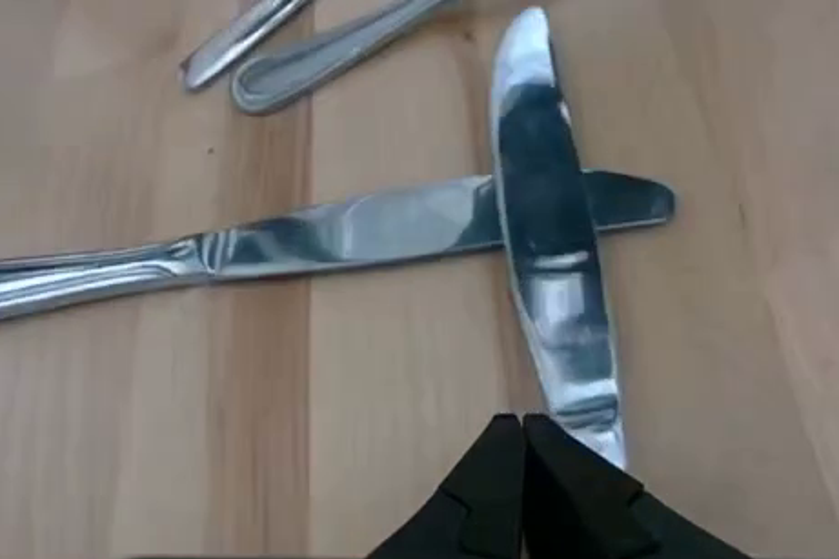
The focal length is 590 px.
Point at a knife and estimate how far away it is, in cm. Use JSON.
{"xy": [552, 274], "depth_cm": 11.4}
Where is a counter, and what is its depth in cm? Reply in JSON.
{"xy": [827, 328], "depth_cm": 10.4}
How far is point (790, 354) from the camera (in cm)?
10.4
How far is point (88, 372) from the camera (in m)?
0.138
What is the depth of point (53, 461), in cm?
13.1
